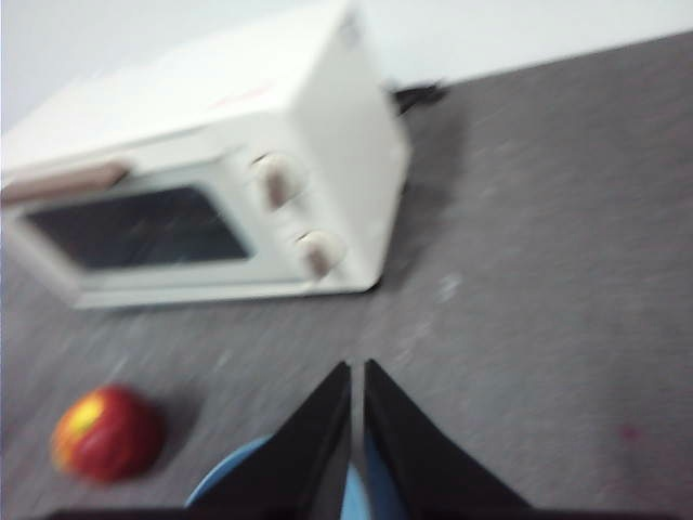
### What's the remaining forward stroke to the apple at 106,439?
18.1 centimetres.

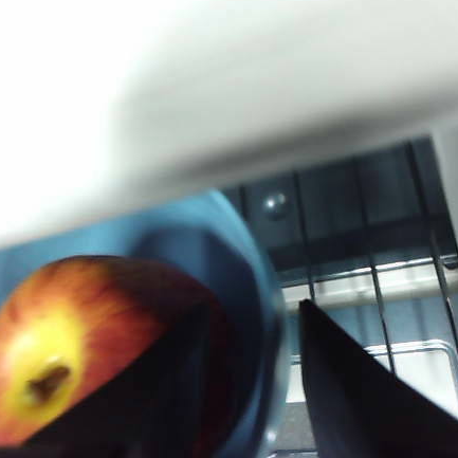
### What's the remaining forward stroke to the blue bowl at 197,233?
3.7 centimetres.

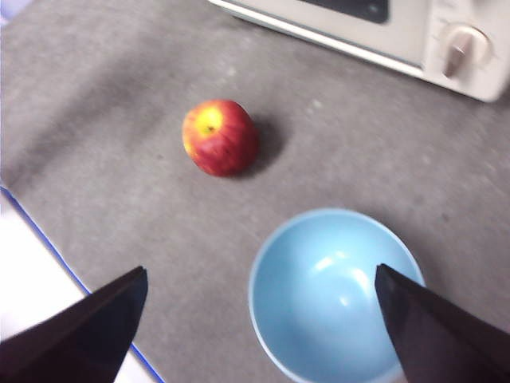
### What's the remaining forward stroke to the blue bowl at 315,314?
13.3 centimetres.

